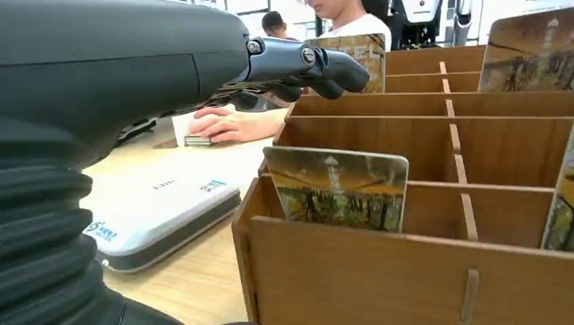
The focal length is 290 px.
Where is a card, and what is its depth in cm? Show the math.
Pixel: (341, 186)
Opposite edges: (273, 180), (405, 194)
Size in the image = √((405 - 273)² + (194 - 180)²) = 133 px
True size ≈ 5.1 cm
Distance = focal length × true size / size in the image = 290 × 5.1 / 133 = 11.1 cm
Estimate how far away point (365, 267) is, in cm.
11.7
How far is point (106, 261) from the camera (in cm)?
20.0
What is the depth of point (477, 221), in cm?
12.2
